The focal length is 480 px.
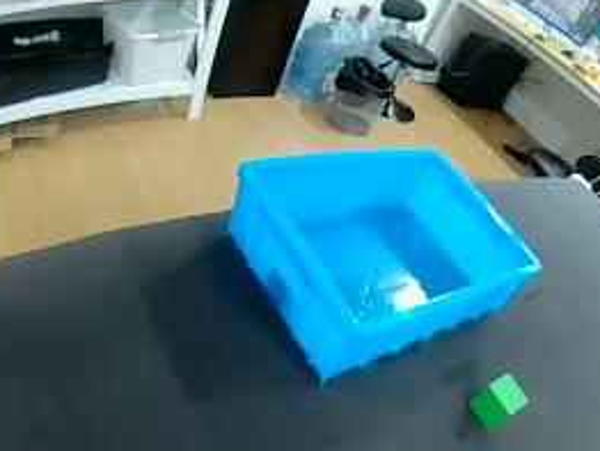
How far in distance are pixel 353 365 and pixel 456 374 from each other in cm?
9.7

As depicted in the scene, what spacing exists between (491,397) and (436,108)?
8.604 feet

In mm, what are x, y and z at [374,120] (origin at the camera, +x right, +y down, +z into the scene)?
(326, -495, 2180)

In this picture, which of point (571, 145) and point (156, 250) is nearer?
point (156, 250)

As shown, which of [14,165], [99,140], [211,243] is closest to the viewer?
[211,243]

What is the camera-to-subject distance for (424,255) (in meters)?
0.462

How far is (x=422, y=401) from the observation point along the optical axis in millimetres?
335

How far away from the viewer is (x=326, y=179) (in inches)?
16.58

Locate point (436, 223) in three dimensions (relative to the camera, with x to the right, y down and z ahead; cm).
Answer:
(14.0, -0.5, 48.9)

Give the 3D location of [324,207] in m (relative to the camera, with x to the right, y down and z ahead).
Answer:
(0.022, -0.017, 0.444)

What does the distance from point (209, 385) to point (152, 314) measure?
70mm

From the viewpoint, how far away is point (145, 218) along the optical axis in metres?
1.414

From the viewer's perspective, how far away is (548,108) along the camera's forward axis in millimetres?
2784

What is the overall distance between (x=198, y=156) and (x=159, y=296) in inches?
56.10

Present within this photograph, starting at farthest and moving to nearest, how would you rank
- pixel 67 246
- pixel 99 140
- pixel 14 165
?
pixel 99 140 > pixel 14 165 > pixel 67 246

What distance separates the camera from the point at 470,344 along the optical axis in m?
0.396

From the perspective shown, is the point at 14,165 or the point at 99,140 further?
the point at 99,140

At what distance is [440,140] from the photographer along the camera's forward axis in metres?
2.420

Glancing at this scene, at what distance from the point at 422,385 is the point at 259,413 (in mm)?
132

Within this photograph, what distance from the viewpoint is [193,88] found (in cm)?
180.4

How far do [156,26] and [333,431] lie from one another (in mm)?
1706

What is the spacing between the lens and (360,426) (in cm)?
30.4

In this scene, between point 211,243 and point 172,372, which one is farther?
point 211,243
